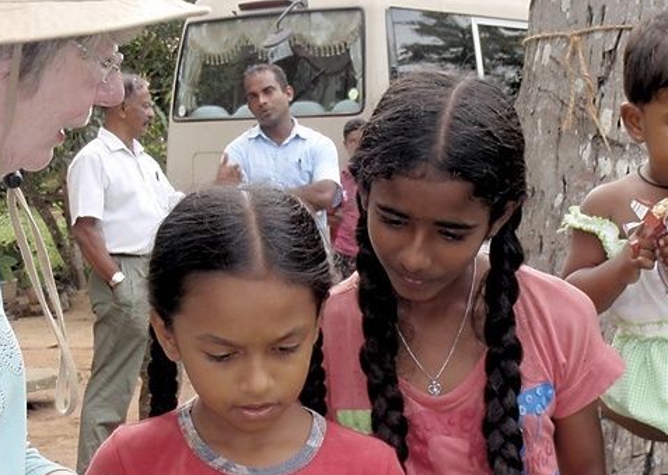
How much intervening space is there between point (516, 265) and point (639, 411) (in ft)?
1.35

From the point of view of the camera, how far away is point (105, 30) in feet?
5.63

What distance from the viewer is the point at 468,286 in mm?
2369

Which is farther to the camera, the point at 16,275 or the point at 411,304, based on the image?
the point at 16,275

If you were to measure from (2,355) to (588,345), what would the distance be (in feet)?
3.30

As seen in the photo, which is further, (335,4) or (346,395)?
(335,4)

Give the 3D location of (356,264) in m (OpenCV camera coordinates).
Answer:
(0.04, 0.05, 2.37)

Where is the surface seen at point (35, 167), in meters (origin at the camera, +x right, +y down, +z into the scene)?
(-0.42, -0.10, 1.88)

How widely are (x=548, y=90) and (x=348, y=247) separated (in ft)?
19.6

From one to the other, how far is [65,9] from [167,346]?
0.69 metres

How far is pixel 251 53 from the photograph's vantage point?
1180cm

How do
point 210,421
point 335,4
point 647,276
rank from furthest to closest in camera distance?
point 335,4, point 647,276, point 210,421

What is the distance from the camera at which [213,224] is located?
7.14 feet

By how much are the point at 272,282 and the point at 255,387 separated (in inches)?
6.9

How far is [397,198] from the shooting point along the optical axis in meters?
2.21

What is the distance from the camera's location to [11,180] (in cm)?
199

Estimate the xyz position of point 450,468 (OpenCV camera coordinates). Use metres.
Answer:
(0.20, 0.40, 2.23)

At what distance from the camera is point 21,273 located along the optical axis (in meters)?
15.5

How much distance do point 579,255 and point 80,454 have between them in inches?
198

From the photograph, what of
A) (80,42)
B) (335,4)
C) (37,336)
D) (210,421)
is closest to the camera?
(80,42)

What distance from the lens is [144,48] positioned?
15.2 metres

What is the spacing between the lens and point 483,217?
2.24m

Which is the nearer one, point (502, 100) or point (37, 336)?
point (502, 100)
